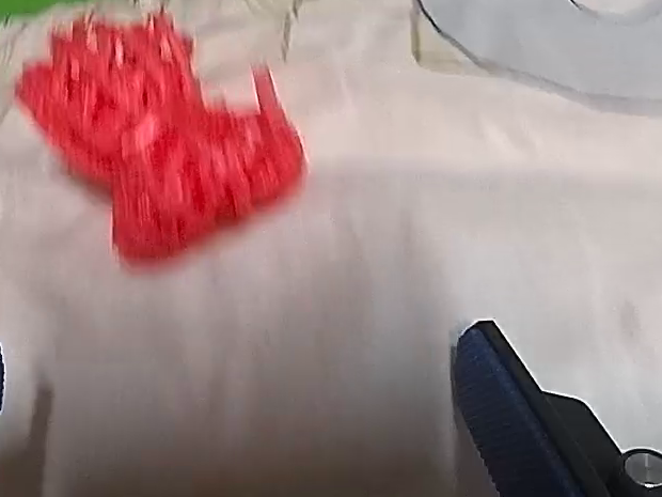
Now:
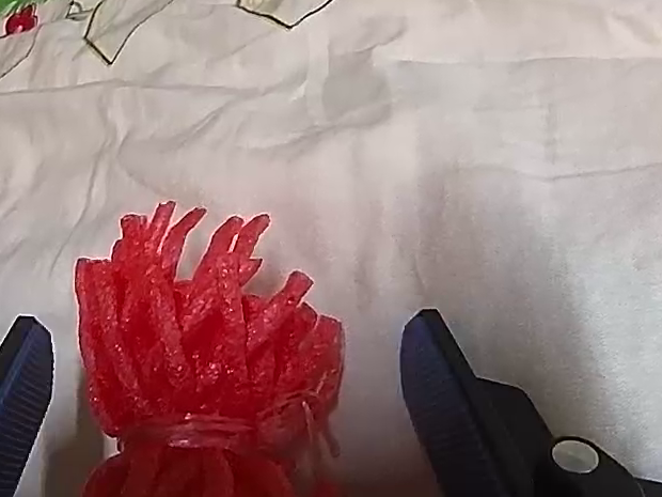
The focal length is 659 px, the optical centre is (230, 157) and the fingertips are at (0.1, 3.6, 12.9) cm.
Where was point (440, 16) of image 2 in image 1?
[313, 114]
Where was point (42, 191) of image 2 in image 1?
out of view
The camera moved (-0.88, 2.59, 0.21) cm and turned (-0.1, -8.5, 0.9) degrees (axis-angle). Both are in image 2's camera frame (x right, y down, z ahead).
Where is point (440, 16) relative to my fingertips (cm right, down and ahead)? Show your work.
Match in image 1: (313, 114)
Lens distortion: too large to triangulate
Depth: about 17.2 cm
Right of the camera: about 5.8 cm
Down from the camera: about -3.9 cm
Offset = (right, down, depth) - fingertips = (5.8, -3.9, 17.2) - (0.1, 3.6, 12.9) = (5.7, -7.5, 4.3) cm
Would closing now pinch that exact spot? no
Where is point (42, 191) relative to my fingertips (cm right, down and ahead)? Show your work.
Match in image 1: out of view, so can't triangulate
Depth: about 20.2 cm
Right of the camera: about -6.0 cm
Down from the camera: about 1.1 cm
Offset = (right, down, depth) - fingertips = (-6.0, 1.1, 20.2) - (0.1, 3.6, 12.9) = (-6.1, -2.5, 7.3) cm
Would closing now pinch that exact spot? no
